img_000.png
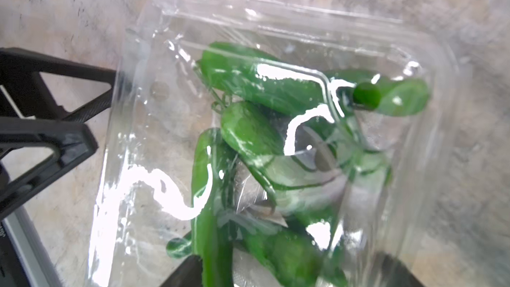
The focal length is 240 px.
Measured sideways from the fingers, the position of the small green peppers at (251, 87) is 1.9 cm to the left.
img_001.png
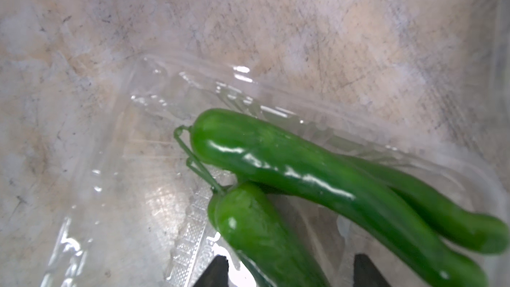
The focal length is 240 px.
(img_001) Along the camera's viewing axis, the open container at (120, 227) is 13.4 cm out.
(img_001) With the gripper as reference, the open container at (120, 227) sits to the left.
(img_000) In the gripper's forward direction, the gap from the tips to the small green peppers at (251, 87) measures 5.1 cm.
